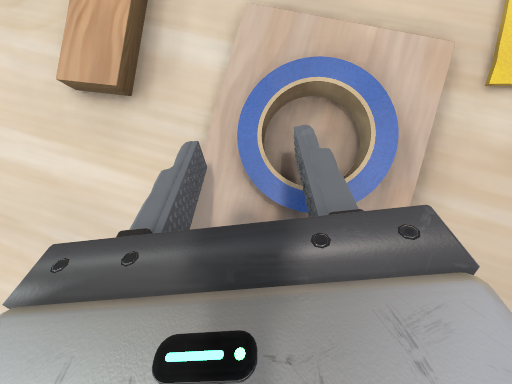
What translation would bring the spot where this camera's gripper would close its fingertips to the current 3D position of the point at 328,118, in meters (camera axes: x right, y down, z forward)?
(0.064, -0.032, 0.046)

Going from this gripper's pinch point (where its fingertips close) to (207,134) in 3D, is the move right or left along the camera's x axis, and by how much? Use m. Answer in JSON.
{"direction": "left", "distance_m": 0.040}

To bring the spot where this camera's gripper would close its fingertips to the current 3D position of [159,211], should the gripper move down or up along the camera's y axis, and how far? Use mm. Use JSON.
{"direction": "down", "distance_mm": 35}

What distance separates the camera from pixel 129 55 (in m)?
0.221

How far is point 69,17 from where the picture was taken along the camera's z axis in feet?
0.716

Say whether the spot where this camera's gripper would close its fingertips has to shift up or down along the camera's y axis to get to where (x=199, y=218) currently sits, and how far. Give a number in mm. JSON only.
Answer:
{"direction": "down", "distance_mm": 50}

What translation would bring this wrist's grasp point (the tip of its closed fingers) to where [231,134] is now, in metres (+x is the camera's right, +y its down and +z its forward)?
(-0.016, -0.021, 0.054)

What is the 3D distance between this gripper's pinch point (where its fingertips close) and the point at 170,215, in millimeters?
70

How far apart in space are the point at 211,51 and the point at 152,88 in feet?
0.215

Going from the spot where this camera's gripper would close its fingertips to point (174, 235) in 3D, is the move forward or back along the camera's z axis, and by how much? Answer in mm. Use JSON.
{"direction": "back", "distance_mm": 81}

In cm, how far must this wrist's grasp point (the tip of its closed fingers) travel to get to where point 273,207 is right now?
6.5

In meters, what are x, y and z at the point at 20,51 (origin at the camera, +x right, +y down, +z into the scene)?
(-0.241, -0.144, 0.248)

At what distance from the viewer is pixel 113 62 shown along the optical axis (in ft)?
0.695

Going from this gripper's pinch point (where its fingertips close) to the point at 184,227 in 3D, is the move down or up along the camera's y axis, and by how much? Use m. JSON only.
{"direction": "down", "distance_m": 0.043}

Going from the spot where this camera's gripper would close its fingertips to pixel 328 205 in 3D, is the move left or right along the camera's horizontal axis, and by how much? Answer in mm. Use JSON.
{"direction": "right", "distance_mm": 31}

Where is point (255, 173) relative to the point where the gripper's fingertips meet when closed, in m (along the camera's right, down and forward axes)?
(0.005, 0.014, 0.026)

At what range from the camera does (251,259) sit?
0.193ft

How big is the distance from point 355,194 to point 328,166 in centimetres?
7.4

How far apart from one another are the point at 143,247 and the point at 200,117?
179 mm

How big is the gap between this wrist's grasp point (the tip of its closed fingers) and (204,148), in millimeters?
69
